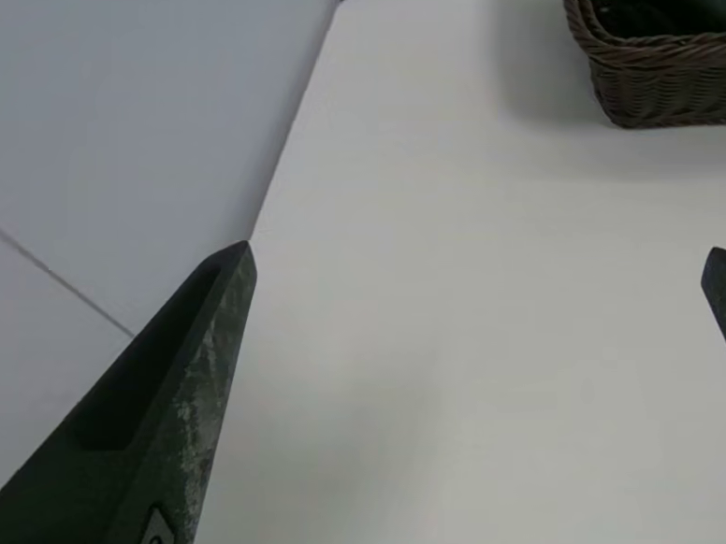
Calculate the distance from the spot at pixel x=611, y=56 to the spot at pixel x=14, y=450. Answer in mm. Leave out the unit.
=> 386
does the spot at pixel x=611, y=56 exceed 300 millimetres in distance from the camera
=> Yep
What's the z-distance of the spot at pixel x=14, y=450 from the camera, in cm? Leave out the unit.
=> 29.9
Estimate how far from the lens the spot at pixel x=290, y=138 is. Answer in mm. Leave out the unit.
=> 506
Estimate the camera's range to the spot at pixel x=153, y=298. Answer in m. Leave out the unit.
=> 0.385
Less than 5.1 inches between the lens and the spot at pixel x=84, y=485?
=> Yep
